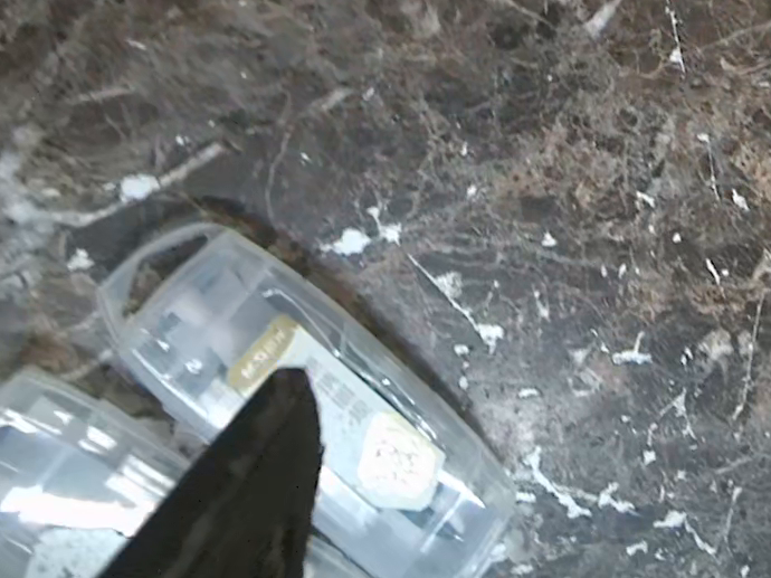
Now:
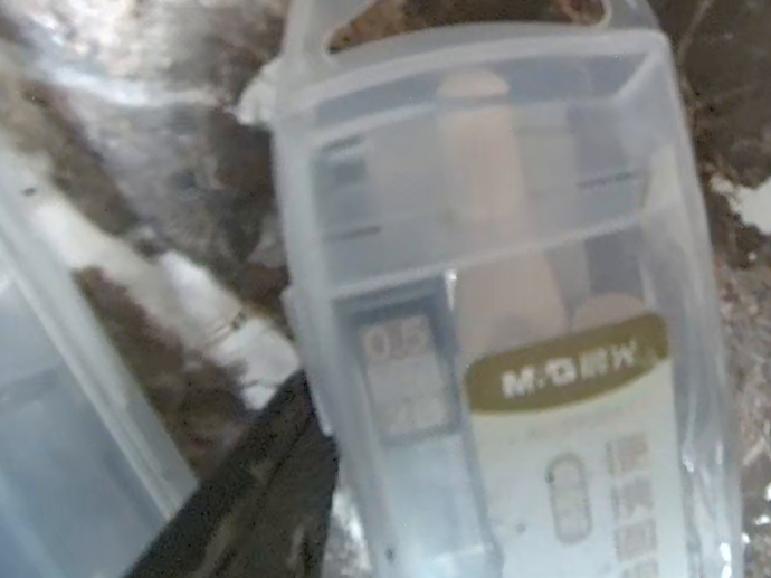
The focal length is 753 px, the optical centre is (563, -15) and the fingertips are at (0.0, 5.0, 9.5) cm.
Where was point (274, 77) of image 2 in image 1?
[112, 331]
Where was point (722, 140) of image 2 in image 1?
[313, 232]
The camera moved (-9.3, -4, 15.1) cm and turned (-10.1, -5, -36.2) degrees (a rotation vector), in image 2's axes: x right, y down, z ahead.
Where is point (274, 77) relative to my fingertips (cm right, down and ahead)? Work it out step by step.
Same point in image 1: (112, 331)
Lens distortion: small, but non-square pixels can throw off triangulation
Depth by eye: about 8.1 cm
Right of the camera = (x - centre x) * depth / focal length = (274 - 563) * 8.1 / 753 = -3.1 cm
Down from the camera = (y - centre y) * depth / focal length = (77 - (-15)) * 8.1 / 753 = 1.0 cm
Offset = (right, down, depth) - fingertips = (-3.1, 1.0, 8.1) - (0.0, 5.0, 9.5) = (-3.1, -4.0, -1.4) cm
Between the fingers? no
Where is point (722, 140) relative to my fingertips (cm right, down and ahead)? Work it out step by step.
Same point in image 1: (313, 232)
Lens distortion: small
Without the rotation = (313, 232) rotated by (10.1, 5, 36.2) degrees = (333, -68)
Disparity in x = 333 - 722 = -389 px
Pixels from centre = 333 - 563 = -230 px
Depth = (focal length * move right - pixels from centre * move ahead) / disparity = (753 * (-9.3) - (-230) * 15.1) / (-389) = (-7002.9 - (-3473)) / (-389) = -3529.9 / (-389) = 9.1 cm
Right of the camera: about 1.9 cm
Down from the camera: about 1.7 cm
Offset = (right, down, depth) - fingertips = (1.9, 1.7, 9.1) - (0.0, 5.0, 9.5) = (1.9, -3.3, -0.4) cm
Between the fingers? no
